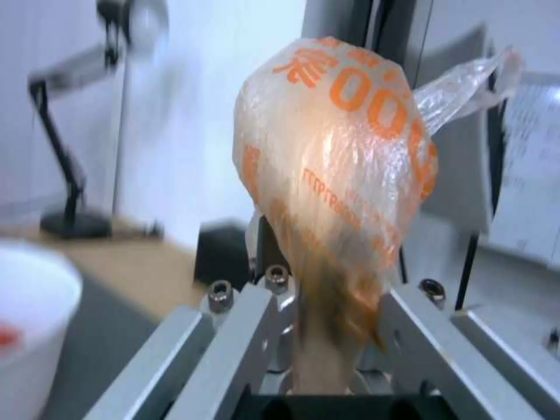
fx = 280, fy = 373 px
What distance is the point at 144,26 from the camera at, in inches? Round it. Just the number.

24

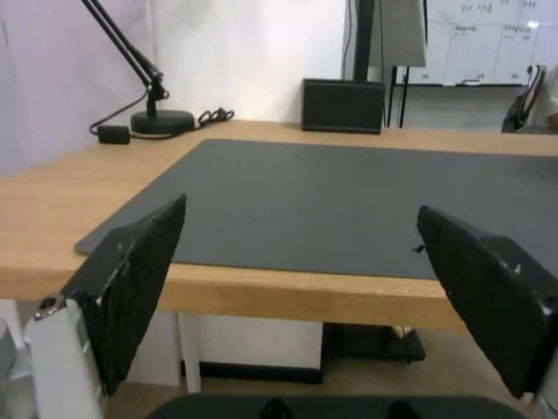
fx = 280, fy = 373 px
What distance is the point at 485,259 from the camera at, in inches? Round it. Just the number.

3

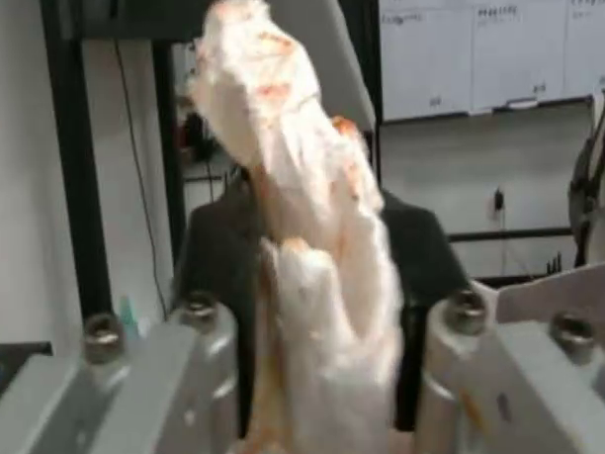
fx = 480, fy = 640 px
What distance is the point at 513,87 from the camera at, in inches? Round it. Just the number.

101

